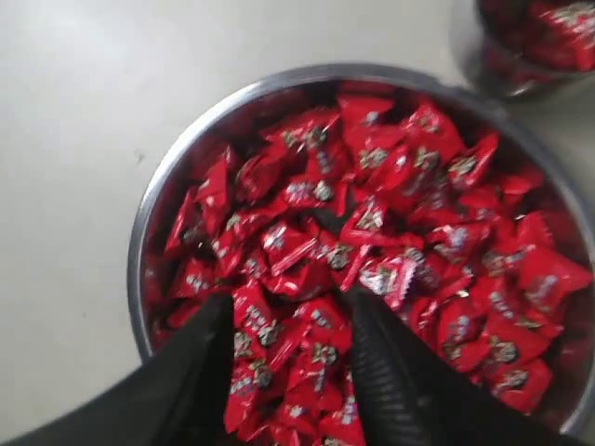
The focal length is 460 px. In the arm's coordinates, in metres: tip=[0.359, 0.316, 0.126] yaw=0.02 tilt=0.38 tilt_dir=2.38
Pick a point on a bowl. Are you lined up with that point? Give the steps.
Bowl: pixel (258, 104)
Spot straight below the gripper: (354, 243)
Error right in the picture ~ -0.051 m
Error up in the picture ~ 0.071 m
Picture right, in the arm's axes = (cos(yaw), sin(yaw)) = (cos(0.02), sin(0.02)) = (1.000, 0.020)
Picture up, in the arm's axes = (-sin(yaw), cos(yaw)) = (-0.020, 1.000)
Move = error right * picture right + error up * picture up = -0.051 * (1.000, 0.020) + 0.071 * (-0.020, 1.000) = (-0.052, 0.070) m
Goal = tip + move = (0.359, 0.316) + (-0.052, 0.070) = (0.307, 0.386) m
Distance to move = sqrt((-0.052)**2 + 0.070**2) = 0.087 m
Lined up (within 0.02 m)? 0.087 >= 0.02, so no
